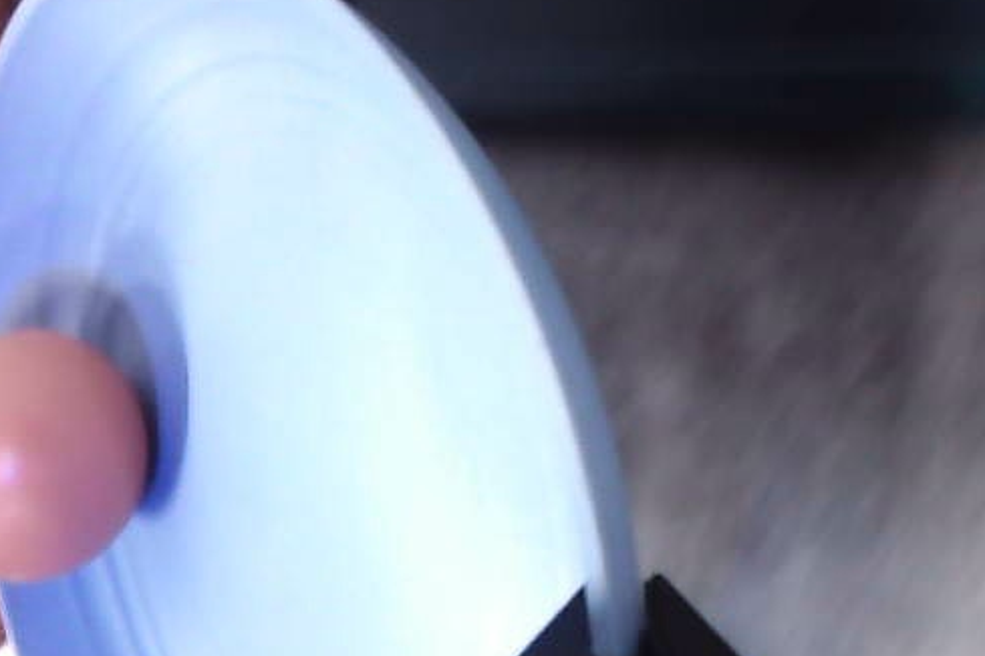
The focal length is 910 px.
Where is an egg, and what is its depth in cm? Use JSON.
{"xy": [53, 419], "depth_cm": 18.0}
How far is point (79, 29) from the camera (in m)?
0.159
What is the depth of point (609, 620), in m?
0.098
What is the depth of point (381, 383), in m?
0.150
